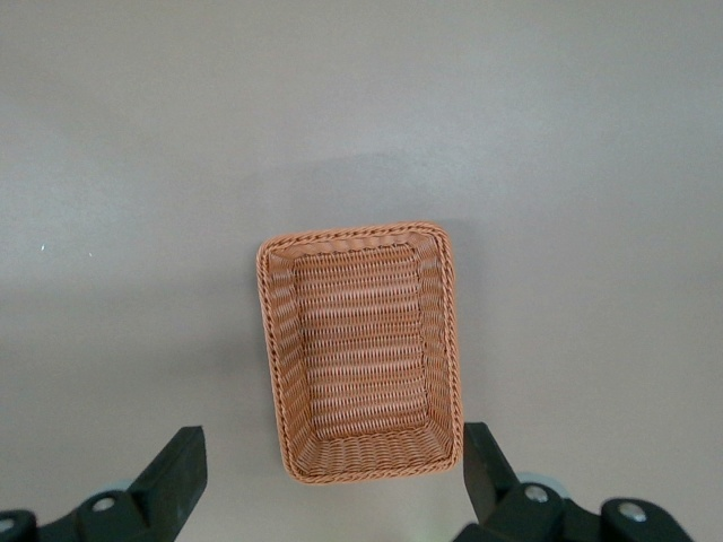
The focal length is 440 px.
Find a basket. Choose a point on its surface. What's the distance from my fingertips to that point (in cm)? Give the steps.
Where the fingertips would meet: at (335, 431), depth ≈ 16.4 cm
Basket: at (357, 302), depth ≈ 60.0 cm
Forward = object depth − fingertip depth = 60.0 − 16.4 = 43.6 cm
Right of the fingertips ≈ 0.2 cm
Down from the fingertips ≈ -2.0 cm
Total distance = √(forward² + right² + down²) = √(43.6² + 0.2² + (-2.0)²) = 43.6 cm
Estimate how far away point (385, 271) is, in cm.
59.3
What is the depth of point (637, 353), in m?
0.61
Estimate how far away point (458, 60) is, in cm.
55.4
